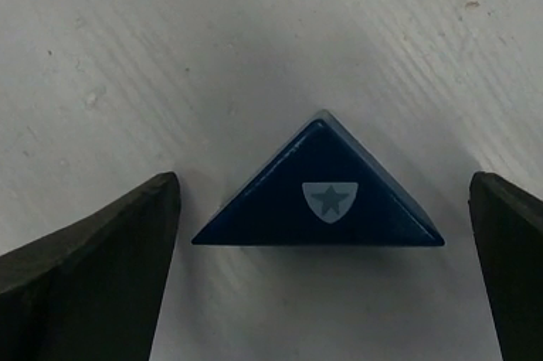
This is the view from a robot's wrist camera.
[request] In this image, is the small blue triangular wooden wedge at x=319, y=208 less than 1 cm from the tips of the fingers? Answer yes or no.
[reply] no
